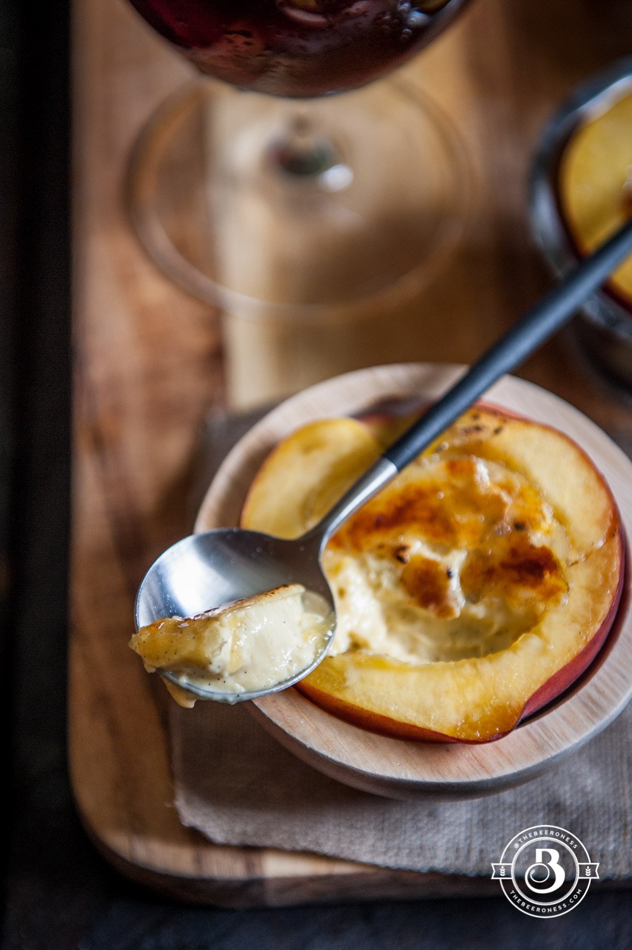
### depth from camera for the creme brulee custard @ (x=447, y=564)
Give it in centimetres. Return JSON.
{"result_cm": 27.1}

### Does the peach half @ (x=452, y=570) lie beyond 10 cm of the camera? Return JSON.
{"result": true}

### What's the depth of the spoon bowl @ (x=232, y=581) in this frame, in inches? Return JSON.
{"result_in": 10.7}

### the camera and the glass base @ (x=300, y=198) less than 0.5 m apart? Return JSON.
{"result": true}

